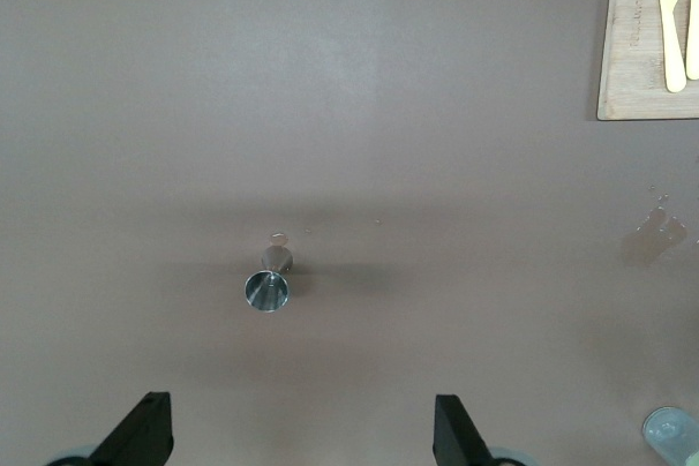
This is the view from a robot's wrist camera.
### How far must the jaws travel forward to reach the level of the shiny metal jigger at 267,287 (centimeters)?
The approach depth from the fingertips to the shiny metal jigger at 267,287 is about 32.4 cm.

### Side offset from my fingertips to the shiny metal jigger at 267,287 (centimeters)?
The lateral move that lines the hand up with the shiny metal jigger at 267,287 is 6.3 cm to the left.

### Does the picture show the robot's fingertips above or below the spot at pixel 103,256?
In the picture, the robot's fingertips are below the spot at pixel 103,256.

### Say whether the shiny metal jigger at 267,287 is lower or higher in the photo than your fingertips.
In the photo, the shiny metal jigger at 267,287 appears higher than the fingertips.

